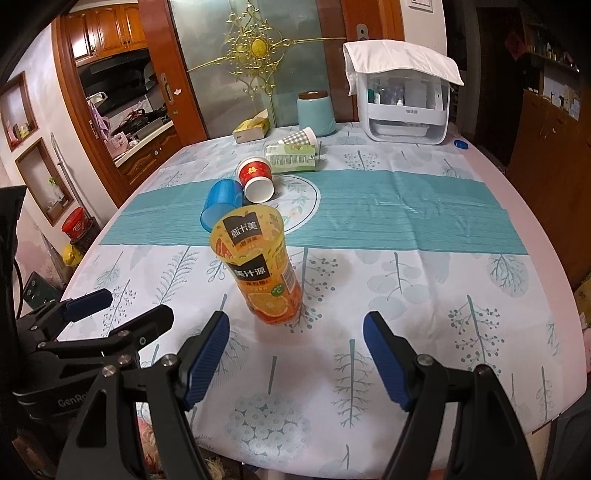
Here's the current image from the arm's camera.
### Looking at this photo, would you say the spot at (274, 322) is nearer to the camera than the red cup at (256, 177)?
yes

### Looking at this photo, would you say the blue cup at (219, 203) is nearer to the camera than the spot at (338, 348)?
no

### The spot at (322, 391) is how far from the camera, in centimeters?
The camera is 20 cm from the spot at (322, 391).

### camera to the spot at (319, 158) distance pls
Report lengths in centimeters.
Maybe 51 cm.

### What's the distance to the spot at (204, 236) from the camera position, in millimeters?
Estimated at 379 mm.

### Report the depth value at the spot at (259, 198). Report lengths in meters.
Depth: 0.41 m.

